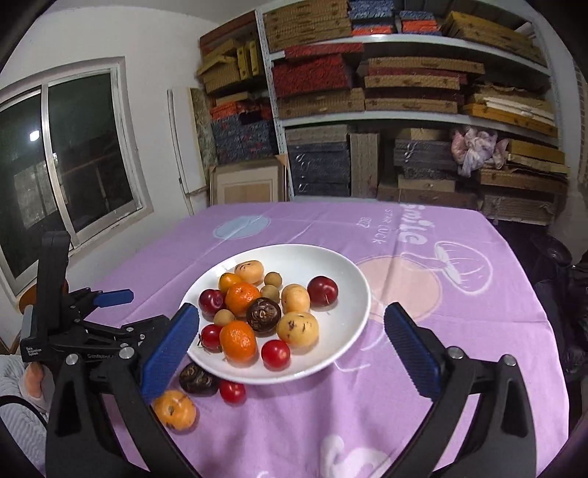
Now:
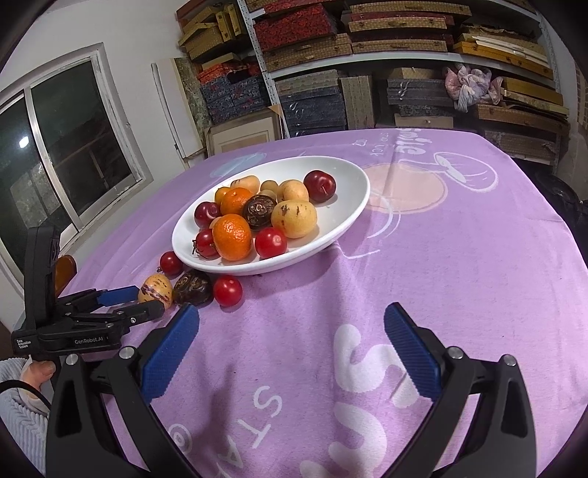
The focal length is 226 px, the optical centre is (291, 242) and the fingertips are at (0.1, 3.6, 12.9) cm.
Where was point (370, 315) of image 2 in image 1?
[355, 425]
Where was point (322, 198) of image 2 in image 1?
[324, 304]
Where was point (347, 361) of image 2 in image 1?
[331, 462]
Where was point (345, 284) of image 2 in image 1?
[337, 398]
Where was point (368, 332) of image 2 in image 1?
[350, 440]
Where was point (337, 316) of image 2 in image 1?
[327, 427]
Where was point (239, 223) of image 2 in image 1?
[244, 331]
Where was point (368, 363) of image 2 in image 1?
[347, 464]
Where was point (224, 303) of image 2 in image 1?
[230, 401]
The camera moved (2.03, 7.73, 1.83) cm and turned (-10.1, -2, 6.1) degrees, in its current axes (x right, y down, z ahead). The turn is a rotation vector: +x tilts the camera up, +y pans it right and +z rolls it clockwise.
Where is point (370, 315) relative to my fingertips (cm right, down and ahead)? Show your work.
Match in image 1: (355, 425)
Lens distortion: too large to triangulate
Estimated depth: about 15.6 cm
Right of the camera: about 6.0 cm
Down from the camera: about 5.5 cm
Offset = (right, down, depth) - fingertips = (6.0, 5.5, 15.6) - (0.1, 3.6, 12.9) = (5.9, 1.9, 2.7) cm
Between the fingers? no
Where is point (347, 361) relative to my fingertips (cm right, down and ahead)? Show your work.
Match in image 1: (331, 462)
Lens distortion: too large to triangulate
Estimated depth: about 12.3 cm
Right of the camera: about 3.5 cm
Down from the camera: about 7.4 cm
Offset = (right, down, depth) - fingertips = (3.5, 7.4, 12.3) - (0.1, 3.6, 12.9) = (3.4, 3.8, -0.6) cm
Between the fingers? no
